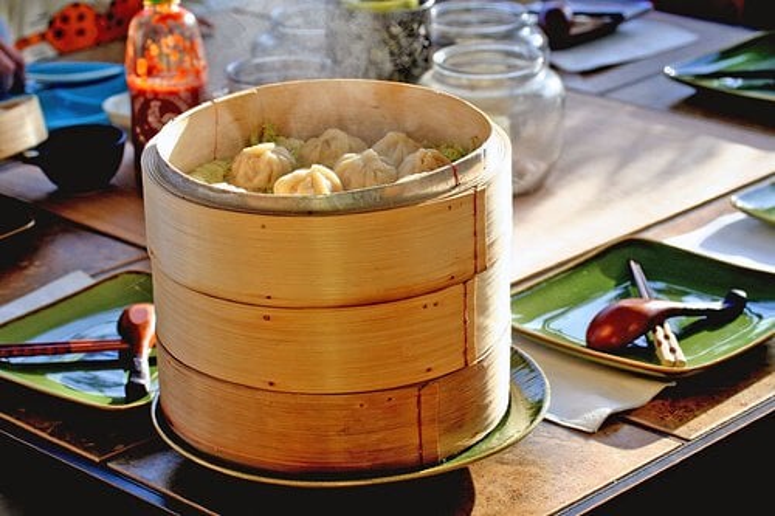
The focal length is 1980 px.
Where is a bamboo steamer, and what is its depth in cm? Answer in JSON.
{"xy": [332, 287], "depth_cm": 128.1}
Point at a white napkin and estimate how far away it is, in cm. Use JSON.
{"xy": [588, 388], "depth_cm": 148.4}
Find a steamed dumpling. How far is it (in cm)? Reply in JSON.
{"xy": [309, 182], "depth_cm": 134.0}
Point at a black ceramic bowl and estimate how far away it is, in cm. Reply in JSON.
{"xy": [79, 155], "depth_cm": 188.5}
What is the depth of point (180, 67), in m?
1.85
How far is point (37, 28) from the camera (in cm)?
264.9
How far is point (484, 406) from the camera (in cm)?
136.5
